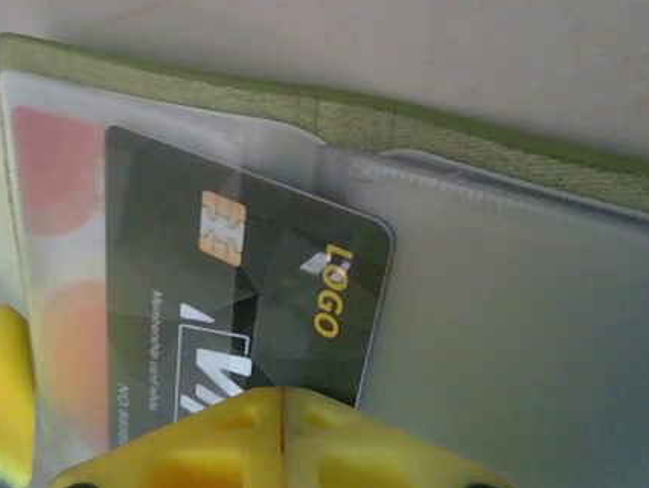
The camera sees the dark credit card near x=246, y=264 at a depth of 0.10 metres.
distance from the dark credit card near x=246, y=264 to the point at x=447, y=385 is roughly 0.04 metres
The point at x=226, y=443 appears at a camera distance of 0.07 metres.
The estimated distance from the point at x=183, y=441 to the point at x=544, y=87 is 0.06 metres.
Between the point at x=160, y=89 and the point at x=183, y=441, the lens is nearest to the point at x=183, y=441.
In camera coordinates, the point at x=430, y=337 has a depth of 0.10 metres.
